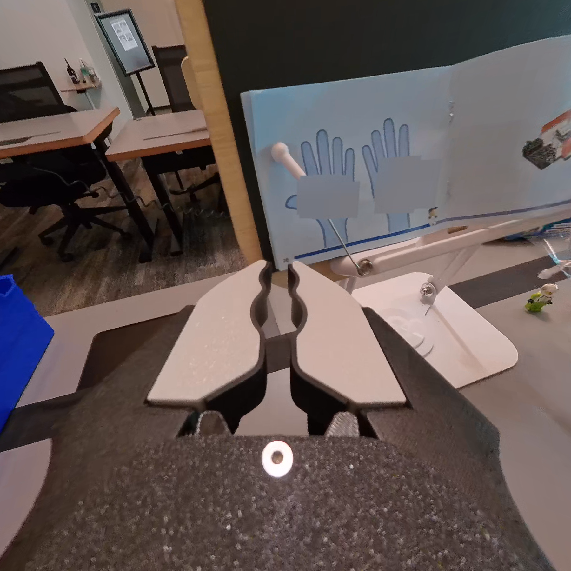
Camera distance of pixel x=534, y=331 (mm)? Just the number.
320

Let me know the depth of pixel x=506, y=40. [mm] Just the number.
163

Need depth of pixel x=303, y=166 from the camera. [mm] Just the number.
157

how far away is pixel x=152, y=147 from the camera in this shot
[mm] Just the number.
1178

